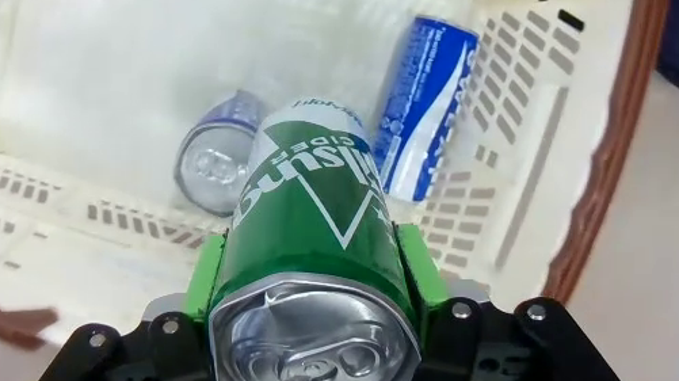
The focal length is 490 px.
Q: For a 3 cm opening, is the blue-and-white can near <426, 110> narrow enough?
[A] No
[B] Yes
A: [A]
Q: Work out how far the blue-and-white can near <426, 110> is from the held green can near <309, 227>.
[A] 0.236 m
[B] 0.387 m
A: [A]
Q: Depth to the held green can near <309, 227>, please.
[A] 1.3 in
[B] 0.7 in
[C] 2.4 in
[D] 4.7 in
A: [D]
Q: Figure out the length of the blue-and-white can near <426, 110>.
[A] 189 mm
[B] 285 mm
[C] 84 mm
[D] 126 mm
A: [D]
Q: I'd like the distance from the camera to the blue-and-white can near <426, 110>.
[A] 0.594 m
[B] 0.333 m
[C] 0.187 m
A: [B]
